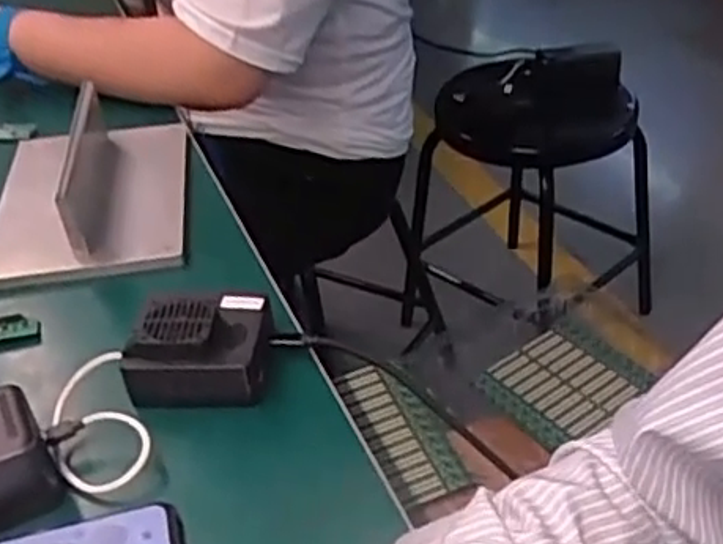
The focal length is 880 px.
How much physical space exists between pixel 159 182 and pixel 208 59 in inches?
6.41

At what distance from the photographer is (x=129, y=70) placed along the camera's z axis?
0.838 metres

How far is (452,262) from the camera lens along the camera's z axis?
167.8 cm

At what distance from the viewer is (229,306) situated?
1.786 ft

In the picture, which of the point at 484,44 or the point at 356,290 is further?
the point at 484,44

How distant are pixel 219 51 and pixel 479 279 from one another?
100.8 cm

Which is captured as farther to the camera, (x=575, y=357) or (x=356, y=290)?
(x=356, y=290)

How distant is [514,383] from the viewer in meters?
0.994

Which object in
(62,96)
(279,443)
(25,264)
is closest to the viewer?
(279,443)

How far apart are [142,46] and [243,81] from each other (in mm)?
91

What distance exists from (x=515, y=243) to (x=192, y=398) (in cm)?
123.8

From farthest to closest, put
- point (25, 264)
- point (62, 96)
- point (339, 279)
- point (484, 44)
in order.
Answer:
point (484, 44) > point (339, 279) > point (62, 96) > point (25, 264)

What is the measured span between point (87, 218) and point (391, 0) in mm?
452

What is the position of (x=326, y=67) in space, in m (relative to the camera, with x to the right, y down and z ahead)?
(-0.035, -0.213, 0.943)

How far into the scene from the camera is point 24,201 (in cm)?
68.8

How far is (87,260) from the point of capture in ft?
2.064

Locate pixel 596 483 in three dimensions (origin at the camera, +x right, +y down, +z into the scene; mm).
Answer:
(103, 93, 378)

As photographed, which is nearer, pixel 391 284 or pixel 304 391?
pixel 304 391

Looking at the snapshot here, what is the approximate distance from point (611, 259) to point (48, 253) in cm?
113.2

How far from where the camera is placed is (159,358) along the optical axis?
0.508 metres

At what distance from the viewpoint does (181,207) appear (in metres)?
0.666

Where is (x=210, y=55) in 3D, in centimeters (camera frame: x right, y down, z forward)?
(-13.2, -19.0, 80.6)

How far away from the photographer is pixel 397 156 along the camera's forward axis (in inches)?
41.24
